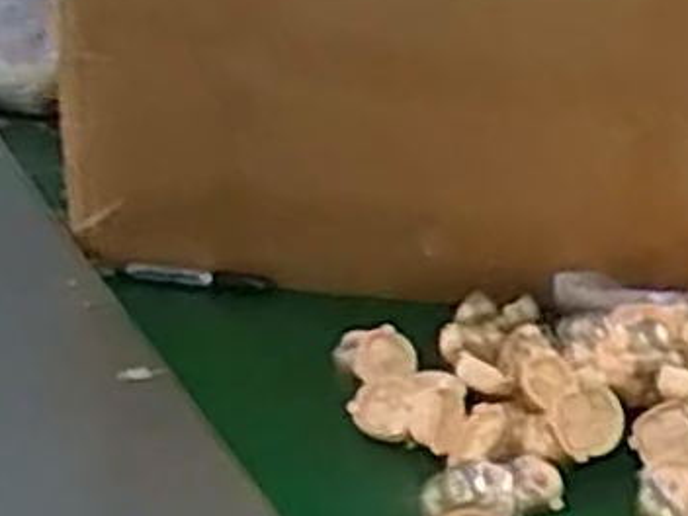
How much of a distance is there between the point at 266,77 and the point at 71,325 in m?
0.257

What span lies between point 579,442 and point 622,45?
350 millimetres

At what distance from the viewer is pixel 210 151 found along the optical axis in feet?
3.757

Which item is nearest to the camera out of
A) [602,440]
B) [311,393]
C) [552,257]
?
[602,440]

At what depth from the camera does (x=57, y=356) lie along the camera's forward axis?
39.89 inches

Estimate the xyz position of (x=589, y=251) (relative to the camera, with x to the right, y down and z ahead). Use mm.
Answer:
(213, -6, 1151)

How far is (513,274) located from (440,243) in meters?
0.069

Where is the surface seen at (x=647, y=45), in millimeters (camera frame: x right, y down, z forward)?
(248, -173, 1076)

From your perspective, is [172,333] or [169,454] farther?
[172,333]

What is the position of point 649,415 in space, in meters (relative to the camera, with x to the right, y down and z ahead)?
(0.215, 0.111, 0.934)

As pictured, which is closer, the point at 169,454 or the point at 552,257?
the point at 169,454

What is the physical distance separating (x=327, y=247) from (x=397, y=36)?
0.201 metres

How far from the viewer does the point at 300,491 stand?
95.5cm

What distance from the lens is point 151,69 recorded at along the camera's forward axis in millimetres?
1110

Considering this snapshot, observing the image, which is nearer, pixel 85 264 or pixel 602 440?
pixel 602 440

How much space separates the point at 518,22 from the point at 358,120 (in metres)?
0.159

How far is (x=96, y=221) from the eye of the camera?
3.825 ft

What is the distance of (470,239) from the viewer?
45.60 inches

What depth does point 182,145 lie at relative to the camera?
114.2 cm

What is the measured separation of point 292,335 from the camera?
1108mm

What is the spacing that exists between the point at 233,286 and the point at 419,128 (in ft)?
0.700

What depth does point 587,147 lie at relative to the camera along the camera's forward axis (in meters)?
1.118

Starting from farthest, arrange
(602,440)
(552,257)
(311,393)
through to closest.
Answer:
1. (552,257)
2. (311,393)
3. (602,440)
